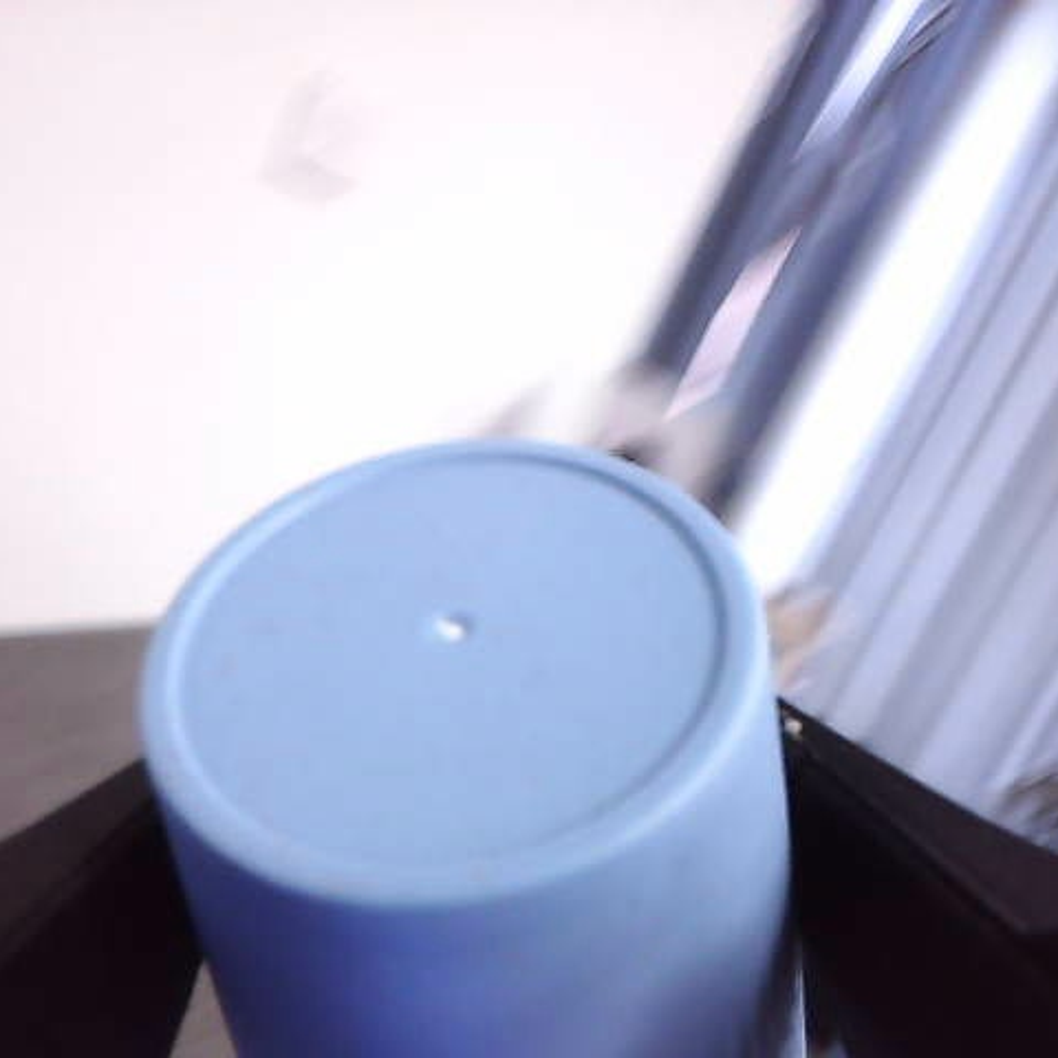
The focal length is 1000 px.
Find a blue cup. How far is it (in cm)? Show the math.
Position in the image: (463, 726)
Edge pixels: (146, 749), (779, 749)
Size in the image = 779 - 146 = 633 px
Actual size ≈ 5.5 cm
Depth = focal length · actual size / size in the image = 1000 · 5.5 / 633 = 8.7 cm
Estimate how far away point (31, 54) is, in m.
0.615
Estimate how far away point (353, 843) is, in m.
0.077
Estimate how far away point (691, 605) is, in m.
0.090
